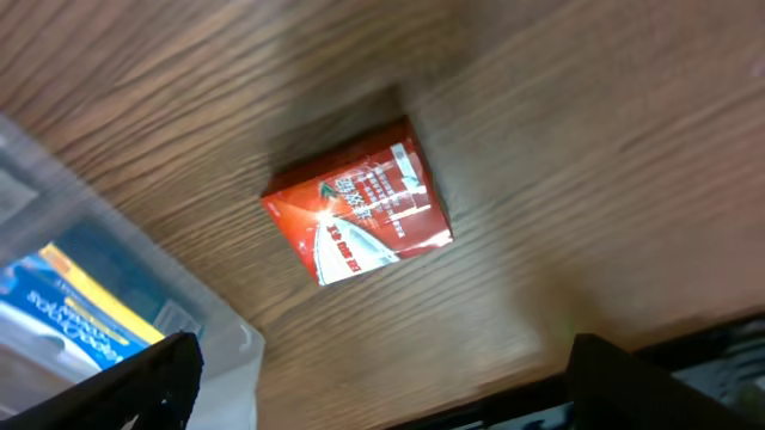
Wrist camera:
- gripper advance to level with the box @ <352, 204>: 11.8 centimetres
- required lateral move for the box @ <352, 204>: Left
